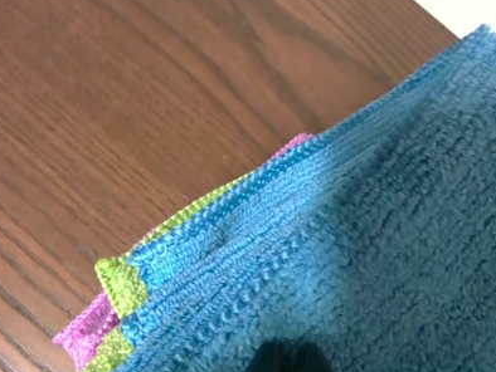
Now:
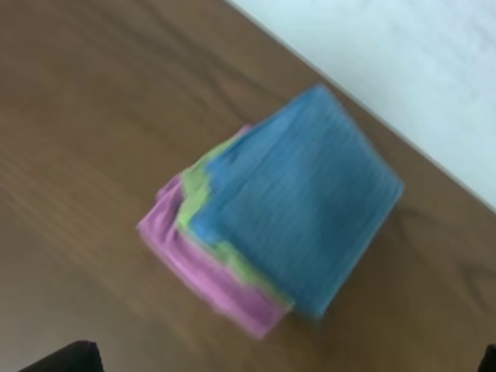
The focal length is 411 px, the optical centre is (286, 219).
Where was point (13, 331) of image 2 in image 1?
out of view
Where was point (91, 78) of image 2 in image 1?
[25, 27]
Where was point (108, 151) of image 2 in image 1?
[35, 169]
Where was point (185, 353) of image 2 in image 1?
out of view
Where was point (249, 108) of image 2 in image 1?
[318, 94]
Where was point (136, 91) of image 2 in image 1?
[107, 54]
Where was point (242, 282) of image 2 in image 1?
out of view
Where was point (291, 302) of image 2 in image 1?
out of view
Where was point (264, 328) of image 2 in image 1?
out of view
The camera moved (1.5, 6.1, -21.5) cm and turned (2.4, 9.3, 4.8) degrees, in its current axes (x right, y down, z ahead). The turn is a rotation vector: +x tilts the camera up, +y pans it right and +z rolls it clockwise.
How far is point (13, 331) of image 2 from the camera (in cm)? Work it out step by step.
Match in image 1: out of view, so can't triangulate
Estimated depth ≈ 32.7 cm
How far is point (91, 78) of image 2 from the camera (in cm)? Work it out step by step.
Match in image 1: (25, 27)
Lens distortion: small
Without the rotation = (25, 27) rotated by (-2.4, -9.3, -4.8) degrees = (-91, 52)
Parallax in x = -91 - 91 = -182 px
Pixels from centre = -91 - 286 = -377 px
Depth = (focal length × move right - pixels from centre × move ahead) / parallax = (411 × 1.5 - (-377) × (-21.5)) / (-182) = (616.5 - 8105.5) / (-182) = -7489 / (-182) = 41.1 cm
